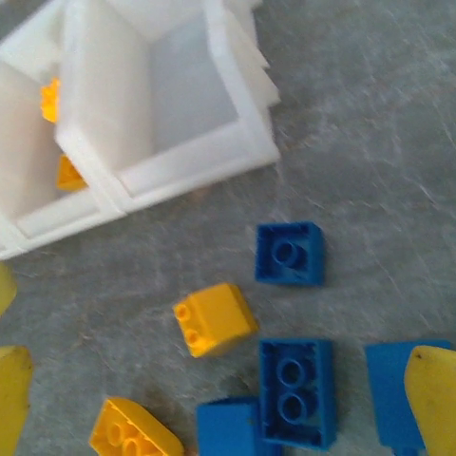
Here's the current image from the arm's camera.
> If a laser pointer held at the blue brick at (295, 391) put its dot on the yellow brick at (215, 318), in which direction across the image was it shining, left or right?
left
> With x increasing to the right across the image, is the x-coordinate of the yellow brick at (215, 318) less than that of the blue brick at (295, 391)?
yes
